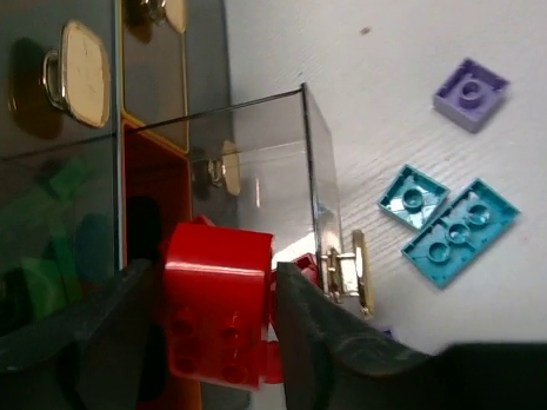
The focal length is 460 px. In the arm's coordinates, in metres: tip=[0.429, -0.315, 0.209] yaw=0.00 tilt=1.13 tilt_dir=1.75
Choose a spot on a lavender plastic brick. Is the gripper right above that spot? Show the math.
Lavender plastic brick: pixel (474, 91)
Spot straight below the gripper: (212, 270)
Error right in the picture ≈ 0.108 m
Error up in the picture ≈ 0.126 m
Picture right, in the arm's axes = (cos(yaw), sin(yaw)) = (cos(0.00), sin(0.00)) = (1.000, 0.000)
Picture up, in the arm's axes = (-sin(yaw), cos(yaw)) = (0.000, 1.000)
Move = error right × picture right + error up × picture up = 0.108 × (1.000, 0.000) + 0.126 × (0.000, 1.000) = (0.108, 0.126) m
New position = tip + move = (0.429, -0.315) + (0.108, 0.126) = (0.537, -0.189) m
Distance to move = √(0.108² + 0.126²) = 0.166 m
Lined up (within 0.02 m)? 0.166 ≥ 0.02, so no
